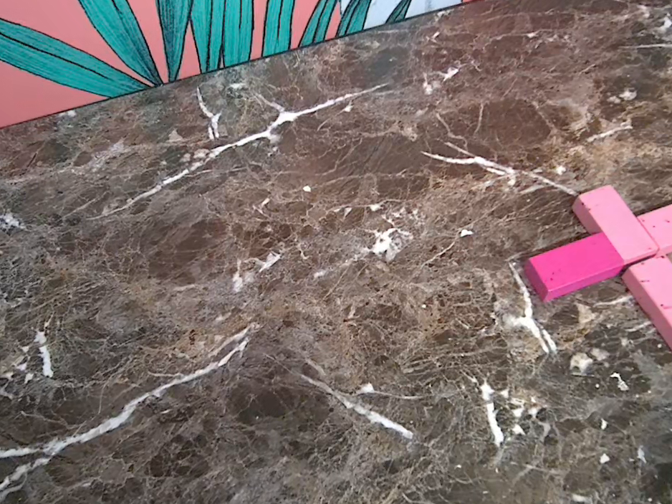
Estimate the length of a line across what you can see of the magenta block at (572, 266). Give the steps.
Real span ~ 6.5 cm
Edges: (530, 282), (616, 251)
Span in pixels = sqrt((616 - 530)**2 + (282 - 251)**2) = 91 px
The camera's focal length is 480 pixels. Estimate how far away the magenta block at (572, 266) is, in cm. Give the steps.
Distance = focal length * real span / span in pixels = 480 * 6.5 / 91 = 34.3 cm
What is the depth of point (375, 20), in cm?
52.9
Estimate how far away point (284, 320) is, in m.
0.353
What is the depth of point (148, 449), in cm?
31.7
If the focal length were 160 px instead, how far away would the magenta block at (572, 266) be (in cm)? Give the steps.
Distance = focal length * real span / span in pixels = 160 * 6.5 / 91 = 11.4 cm
